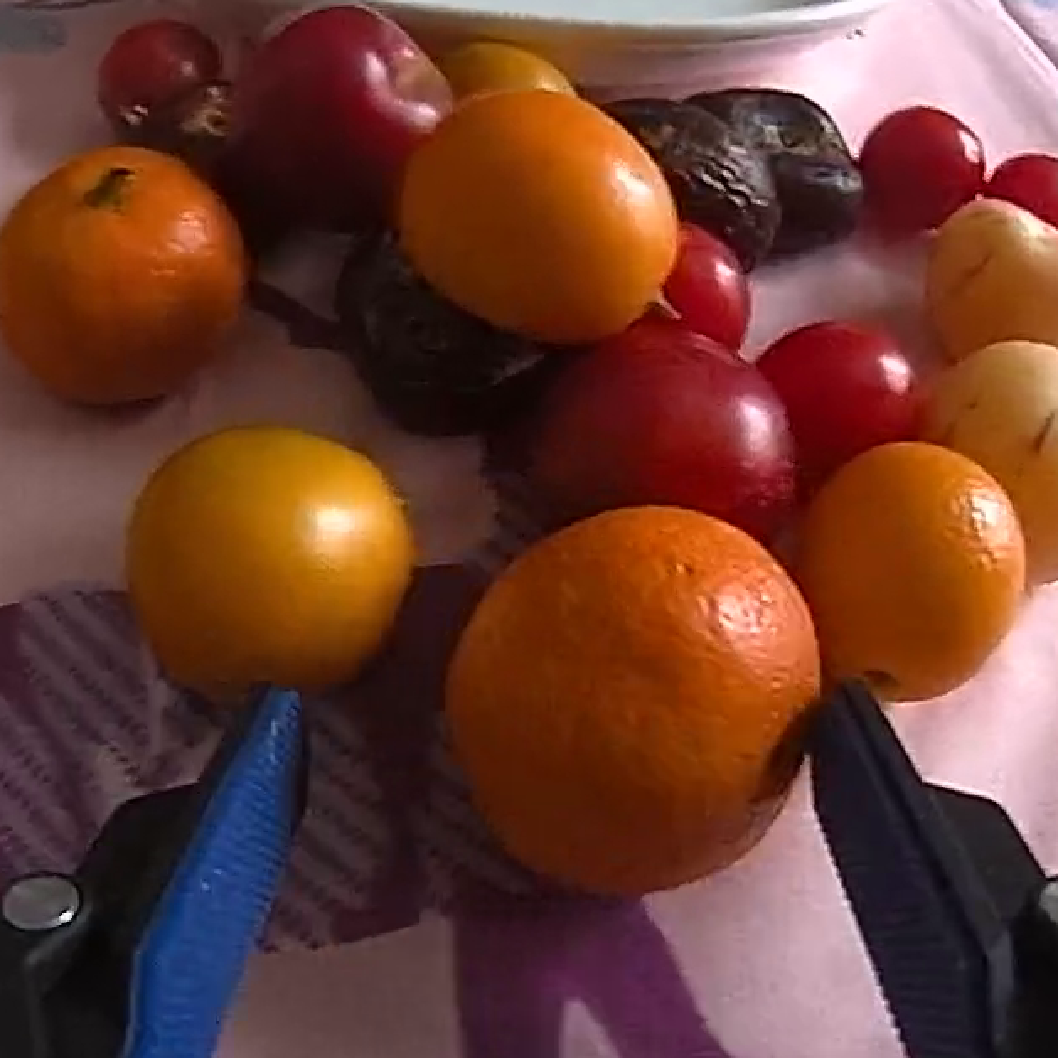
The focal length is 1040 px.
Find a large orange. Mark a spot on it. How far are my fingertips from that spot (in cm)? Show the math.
Where the fingertips would meet: at (553, 717), depth ≈ 13.1 cm
Large orange: at (632, 678), depth ≈ 10.7 cm
Forward = object depth − fingertip depth = 10.7 − 13.1 = -2.4 cm
Right of the fingertips ≈ 0.8 cm
Down from the fingertips ≈ -1.1 cm
Straight-line distance = √(forward² + right² + down²) = √((-2.4)² + 0.8² + (-1.1)²) = 2.8 cm
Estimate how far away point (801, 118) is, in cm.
21.9
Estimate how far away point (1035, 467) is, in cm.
15.2
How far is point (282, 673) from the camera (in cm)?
12.5
